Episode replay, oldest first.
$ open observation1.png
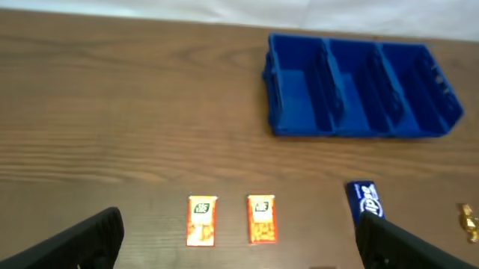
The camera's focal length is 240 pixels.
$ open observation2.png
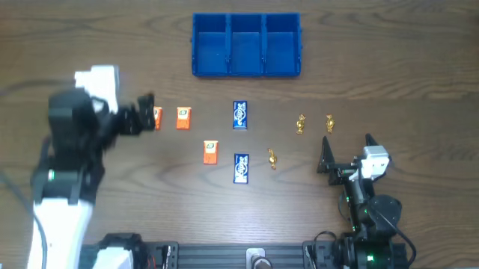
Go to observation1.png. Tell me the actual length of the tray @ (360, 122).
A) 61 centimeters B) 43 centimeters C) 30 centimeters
C
